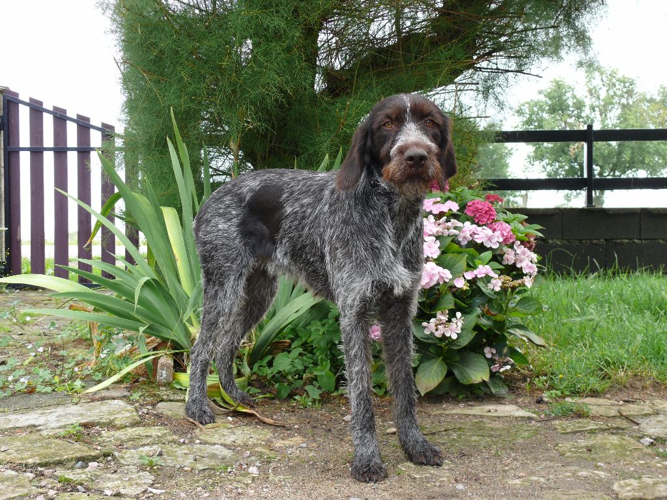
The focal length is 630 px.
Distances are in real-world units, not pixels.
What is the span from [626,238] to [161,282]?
7.54 m

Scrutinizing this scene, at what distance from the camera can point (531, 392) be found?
14.2 feet

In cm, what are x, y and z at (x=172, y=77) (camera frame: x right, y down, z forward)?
(-145, -155, 563)

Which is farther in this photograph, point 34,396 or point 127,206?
point 127,206

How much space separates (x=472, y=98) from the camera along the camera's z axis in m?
7.05

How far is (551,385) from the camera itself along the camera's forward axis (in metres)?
4.33

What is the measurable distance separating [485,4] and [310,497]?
5.88 m

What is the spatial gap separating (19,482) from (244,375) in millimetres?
1772

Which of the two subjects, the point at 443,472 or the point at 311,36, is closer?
the point at 443,472

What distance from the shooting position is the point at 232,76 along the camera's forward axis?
5.40 meters

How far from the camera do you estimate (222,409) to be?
3.90m

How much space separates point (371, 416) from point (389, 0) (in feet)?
14.0

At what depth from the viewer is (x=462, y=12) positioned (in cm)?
639

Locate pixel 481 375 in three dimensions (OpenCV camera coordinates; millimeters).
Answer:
(940, 799, 3984)

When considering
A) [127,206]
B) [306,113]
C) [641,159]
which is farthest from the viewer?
[641,159]

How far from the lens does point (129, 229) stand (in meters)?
7.38

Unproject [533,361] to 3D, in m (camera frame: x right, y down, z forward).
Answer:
(1.49, 0.83, 4.65)

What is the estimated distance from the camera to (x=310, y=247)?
11.7 ft

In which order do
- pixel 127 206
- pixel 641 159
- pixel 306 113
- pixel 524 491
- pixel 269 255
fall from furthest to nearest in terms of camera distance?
pixel 641 159 → pixel 306 113 → pixel 127 206 → pixel 269 255 → pixel 524 491

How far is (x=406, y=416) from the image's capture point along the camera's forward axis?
324 cm

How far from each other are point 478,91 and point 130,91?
3.75m

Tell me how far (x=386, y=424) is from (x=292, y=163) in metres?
3.15
